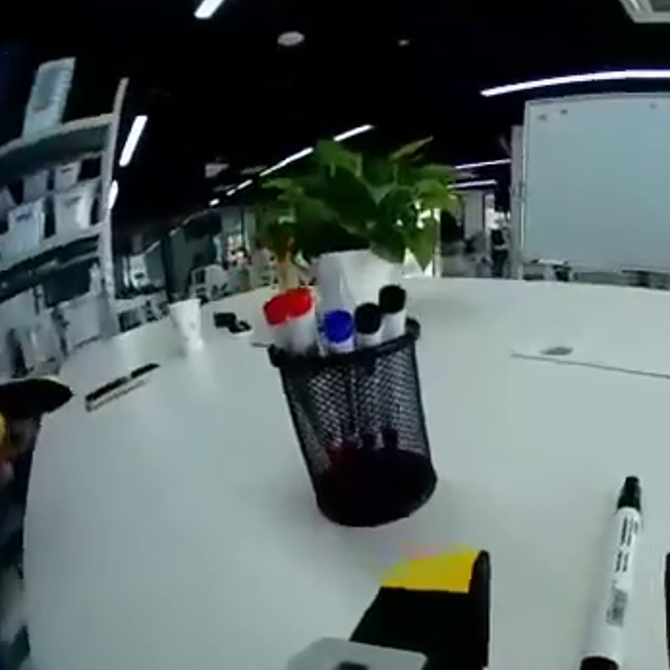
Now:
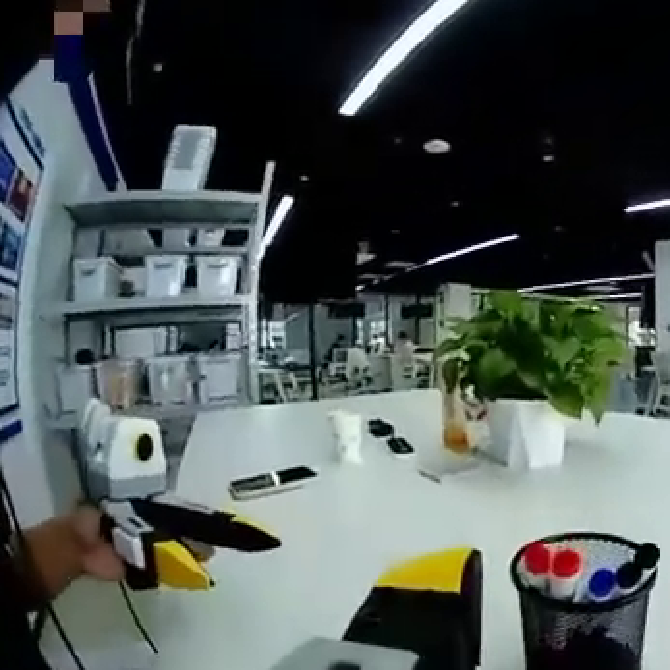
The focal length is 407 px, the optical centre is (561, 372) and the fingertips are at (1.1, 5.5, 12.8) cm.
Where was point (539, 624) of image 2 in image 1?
[310, 420]
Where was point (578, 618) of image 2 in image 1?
[341, 395]
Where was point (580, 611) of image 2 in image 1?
[329, 370]
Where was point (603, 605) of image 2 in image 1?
[348, 357]
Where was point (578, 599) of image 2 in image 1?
[322, 352]
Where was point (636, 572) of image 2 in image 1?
[380, 314]
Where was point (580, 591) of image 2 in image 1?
[322, 343]
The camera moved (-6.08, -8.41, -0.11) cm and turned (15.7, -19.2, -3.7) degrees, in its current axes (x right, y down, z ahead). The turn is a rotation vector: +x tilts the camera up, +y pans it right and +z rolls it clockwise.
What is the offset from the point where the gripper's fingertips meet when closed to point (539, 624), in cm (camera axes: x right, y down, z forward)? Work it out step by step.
Match in image 1: (310, 420)
Lens distortion: too large to triangulate
Estimated depth: about 19.9 cm
Right of the camera: about -1.3 cm
Down from the camera: about 14.3 cm
From the fingertips = (right, down, depth) - fingertips = (-1.3, 14.3, 19.9) - (1.1, 5.5, 12.8) = (-2.4, 8.8, 7.1) cm
Would the fingertips close on that exact spot? no
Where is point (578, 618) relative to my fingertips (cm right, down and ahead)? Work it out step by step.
Match in image 1: (341, 395)
Lens distortion: too large to triangulate
Estimated depth: about 18.9 cm
Right of the camera: about 0.9 cm
Down from the camera: about 13.2 cm
From the fingertips = (right, down, depth) - fingertips = (0.9, 13.2, 18.9) - (1.1, 5.5, 12.8) = (-0.2, 7.7, 6.1) cm
Would the fingertips close on that exact spot? no
